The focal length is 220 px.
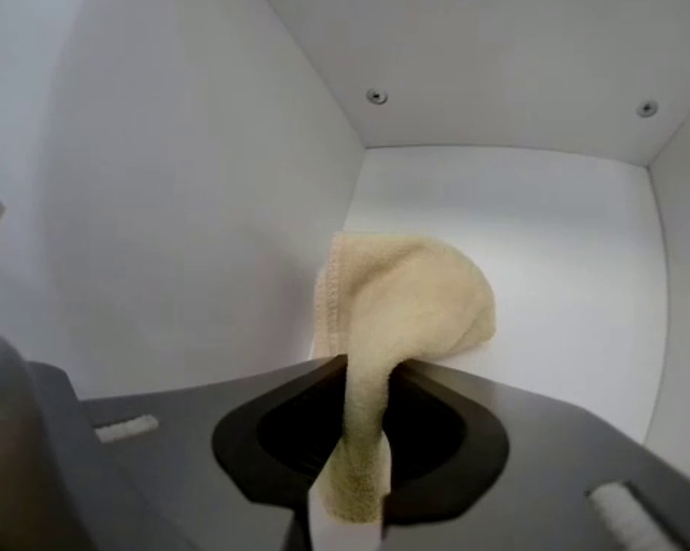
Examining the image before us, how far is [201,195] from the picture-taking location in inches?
3.21

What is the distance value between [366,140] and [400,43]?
0.331 feet

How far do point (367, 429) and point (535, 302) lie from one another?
0.124m

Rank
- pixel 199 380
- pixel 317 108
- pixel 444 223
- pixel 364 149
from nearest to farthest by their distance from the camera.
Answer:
pixel 199 380, pixel 317 108, pixel 444 223, pixel 364 149

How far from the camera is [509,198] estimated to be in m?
0.128

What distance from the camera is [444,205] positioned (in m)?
0.152

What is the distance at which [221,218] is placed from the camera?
0.093 metres

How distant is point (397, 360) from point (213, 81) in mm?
146

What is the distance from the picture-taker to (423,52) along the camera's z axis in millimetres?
84

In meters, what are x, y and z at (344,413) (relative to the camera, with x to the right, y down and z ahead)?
(-0.001, 0.066, 0.100)

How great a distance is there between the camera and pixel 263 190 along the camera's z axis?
0.107 meters

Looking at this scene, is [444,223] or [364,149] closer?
[444,223]

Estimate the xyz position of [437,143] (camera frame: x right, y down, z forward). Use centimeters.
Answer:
(7.7, -11.1, 15.8)

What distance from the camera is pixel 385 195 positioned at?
0.581 feet

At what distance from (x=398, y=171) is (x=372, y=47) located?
100 mm

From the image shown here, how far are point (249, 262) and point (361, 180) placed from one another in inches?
5.10

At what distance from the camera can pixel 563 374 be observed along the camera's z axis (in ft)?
0.317

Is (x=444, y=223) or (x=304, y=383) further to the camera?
(x=444, y=223)

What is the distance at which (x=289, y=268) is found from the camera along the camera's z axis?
5.42 inches

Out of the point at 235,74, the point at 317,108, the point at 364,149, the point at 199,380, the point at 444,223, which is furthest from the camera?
the point at 364,149

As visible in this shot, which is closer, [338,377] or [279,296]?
[338,377]

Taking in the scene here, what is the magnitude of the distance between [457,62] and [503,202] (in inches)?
3.89

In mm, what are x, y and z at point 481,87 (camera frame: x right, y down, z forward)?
(82, -115, 93)
